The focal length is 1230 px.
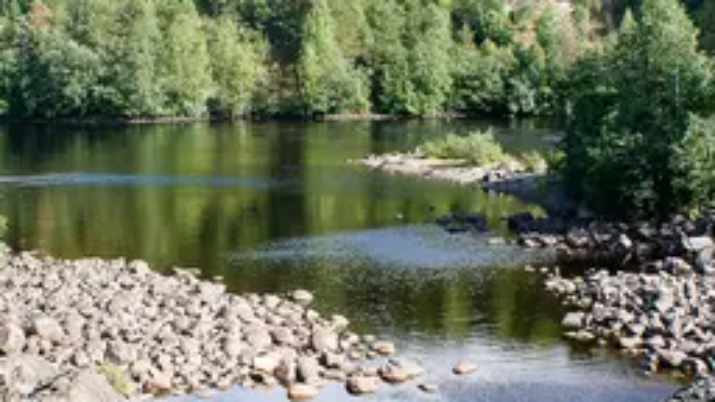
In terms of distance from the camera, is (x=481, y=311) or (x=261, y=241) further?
(x=261, y=241)

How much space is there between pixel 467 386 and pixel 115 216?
109 ft

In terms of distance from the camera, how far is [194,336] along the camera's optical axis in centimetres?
3795

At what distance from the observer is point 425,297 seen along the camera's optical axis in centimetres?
4500

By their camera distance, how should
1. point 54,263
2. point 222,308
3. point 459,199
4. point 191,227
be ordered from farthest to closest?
point 459,199 > point 191,227 > point 54,263 > point 222,308

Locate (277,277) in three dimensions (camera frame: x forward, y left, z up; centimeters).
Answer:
(4783, 312, -301)

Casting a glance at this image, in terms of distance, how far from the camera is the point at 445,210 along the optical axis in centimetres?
6635

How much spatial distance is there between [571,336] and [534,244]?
16.8 m

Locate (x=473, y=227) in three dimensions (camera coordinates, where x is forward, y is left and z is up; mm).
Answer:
(60297, -5649, -1309)

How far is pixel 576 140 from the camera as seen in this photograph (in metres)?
64.4

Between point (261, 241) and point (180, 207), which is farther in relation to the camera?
point (180, 207)

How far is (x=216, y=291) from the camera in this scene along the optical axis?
44.4 m

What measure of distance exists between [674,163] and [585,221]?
16.4ft

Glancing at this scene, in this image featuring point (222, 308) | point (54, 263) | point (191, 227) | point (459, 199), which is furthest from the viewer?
point (459, 199)

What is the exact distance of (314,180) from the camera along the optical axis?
7768 centimetres

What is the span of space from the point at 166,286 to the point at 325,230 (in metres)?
15.0

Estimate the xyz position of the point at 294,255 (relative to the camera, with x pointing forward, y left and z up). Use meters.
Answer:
(52.49, 2.71, -2.34)

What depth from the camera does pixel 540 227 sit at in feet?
194

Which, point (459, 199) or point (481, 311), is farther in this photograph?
point (459, 199)

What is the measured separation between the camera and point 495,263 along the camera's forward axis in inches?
2021

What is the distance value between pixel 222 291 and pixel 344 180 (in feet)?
112

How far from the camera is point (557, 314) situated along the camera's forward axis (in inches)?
1675

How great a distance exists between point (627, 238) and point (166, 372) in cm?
2646
